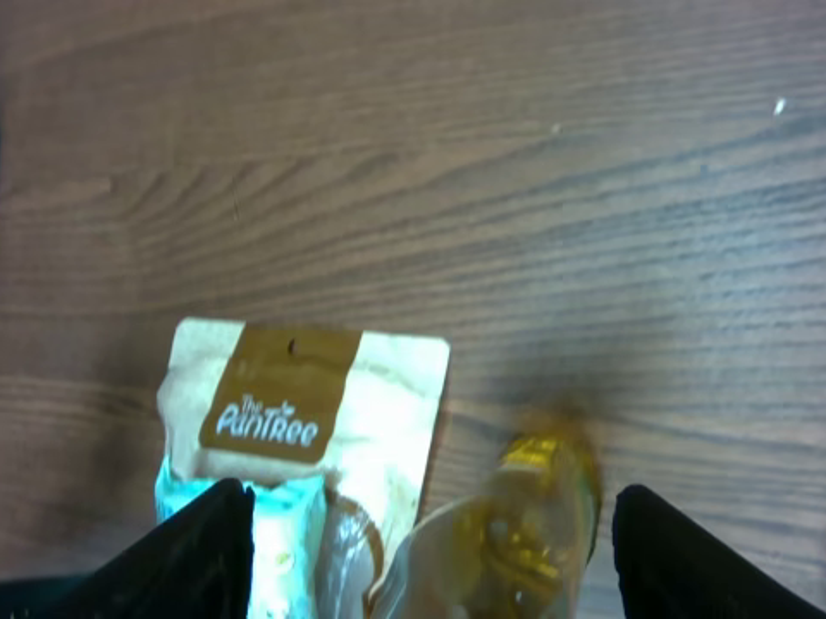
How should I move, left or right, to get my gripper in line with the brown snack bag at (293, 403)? Left
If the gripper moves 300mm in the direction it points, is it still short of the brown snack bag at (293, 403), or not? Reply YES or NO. NO
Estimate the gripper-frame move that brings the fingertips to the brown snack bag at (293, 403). Left 72mm, then down 77mm, then forward 144mm
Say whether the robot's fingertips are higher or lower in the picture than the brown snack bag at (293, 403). Lower
